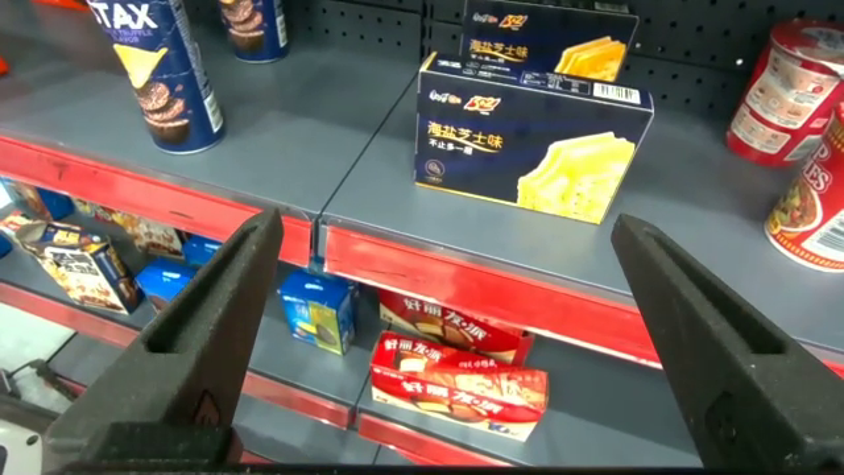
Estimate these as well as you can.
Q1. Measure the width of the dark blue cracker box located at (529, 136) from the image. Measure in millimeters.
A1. approx. 108 mm

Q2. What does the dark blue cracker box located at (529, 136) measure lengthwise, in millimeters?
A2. approx. 168 mm

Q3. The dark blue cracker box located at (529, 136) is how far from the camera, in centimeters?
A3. approx. 33.5 cm

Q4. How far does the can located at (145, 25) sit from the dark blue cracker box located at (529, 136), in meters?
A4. approx. 0.299 m

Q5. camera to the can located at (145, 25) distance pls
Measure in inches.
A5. approx. 12.4 in

